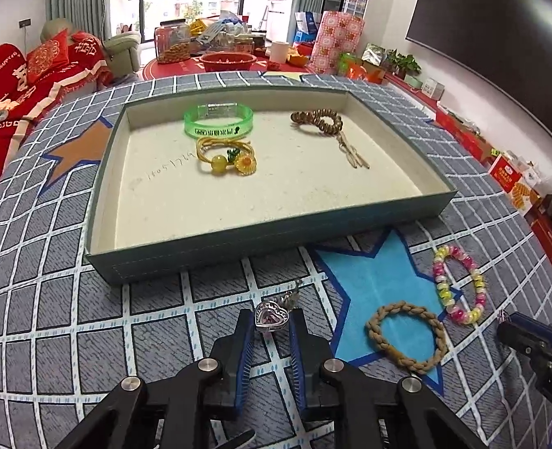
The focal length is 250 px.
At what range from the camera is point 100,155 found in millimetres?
217

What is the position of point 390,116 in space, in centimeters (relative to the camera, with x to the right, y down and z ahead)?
(19.7, -19.2, 37.9)

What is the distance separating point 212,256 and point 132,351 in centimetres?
7.3

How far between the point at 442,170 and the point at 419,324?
9.48 inches

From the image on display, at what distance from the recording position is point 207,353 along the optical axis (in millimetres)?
116

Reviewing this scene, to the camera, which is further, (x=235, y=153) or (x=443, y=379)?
(x=235, y=153)

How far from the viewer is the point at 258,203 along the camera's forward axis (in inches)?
7.34

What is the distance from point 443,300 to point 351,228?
9.0cm

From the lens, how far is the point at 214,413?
5.6 centimetres

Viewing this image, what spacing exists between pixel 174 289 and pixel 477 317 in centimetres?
22.1

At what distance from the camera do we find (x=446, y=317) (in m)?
0.146

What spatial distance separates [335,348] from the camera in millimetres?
127

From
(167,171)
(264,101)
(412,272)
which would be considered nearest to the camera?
(412,272)

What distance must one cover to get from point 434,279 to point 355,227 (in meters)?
0.079

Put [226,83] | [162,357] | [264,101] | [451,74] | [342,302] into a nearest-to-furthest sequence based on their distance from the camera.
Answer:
[162,357] < [342,302] < [264,101] < [226,83] < [451,74]

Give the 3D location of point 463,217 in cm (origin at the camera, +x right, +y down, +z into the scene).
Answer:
(20.8, -1.4, 22.7)

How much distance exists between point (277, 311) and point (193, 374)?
74 mm

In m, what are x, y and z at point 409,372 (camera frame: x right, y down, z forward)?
(0.083, 0.088, 0.120)

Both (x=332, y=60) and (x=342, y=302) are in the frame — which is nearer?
(x=342, y=302)

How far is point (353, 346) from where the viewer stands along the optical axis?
12.9 centimetres

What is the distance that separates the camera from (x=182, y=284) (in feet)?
0.460

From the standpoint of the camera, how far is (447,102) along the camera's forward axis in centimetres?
159.6

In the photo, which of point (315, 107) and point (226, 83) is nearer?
point (315, 107)
